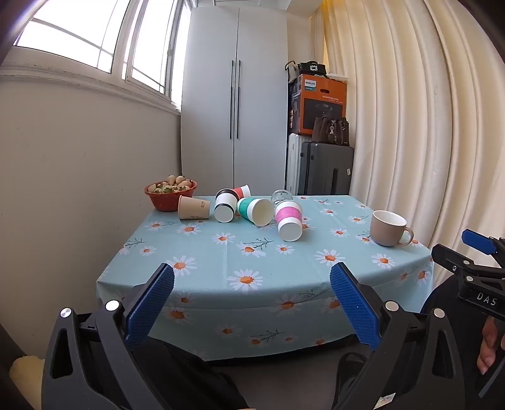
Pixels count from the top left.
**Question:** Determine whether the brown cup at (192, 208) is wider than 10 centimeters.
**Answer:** no

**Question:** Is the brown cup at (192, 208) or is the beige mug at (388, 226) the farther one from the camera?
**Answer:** brown cup

